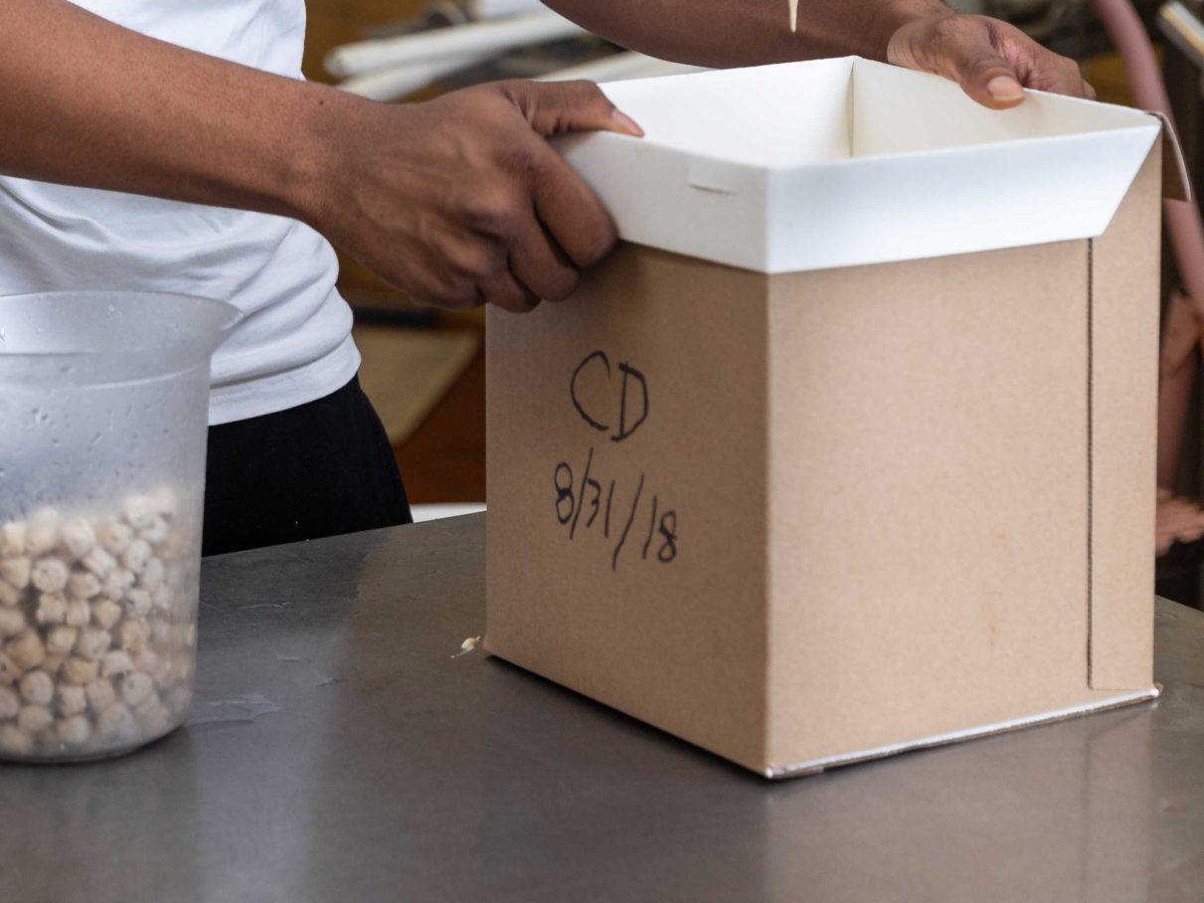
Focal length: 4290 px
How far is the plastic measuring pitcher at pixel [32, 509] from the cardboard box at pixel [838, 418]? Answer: 0.33m
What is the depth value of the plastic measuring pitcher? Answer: 1.73m
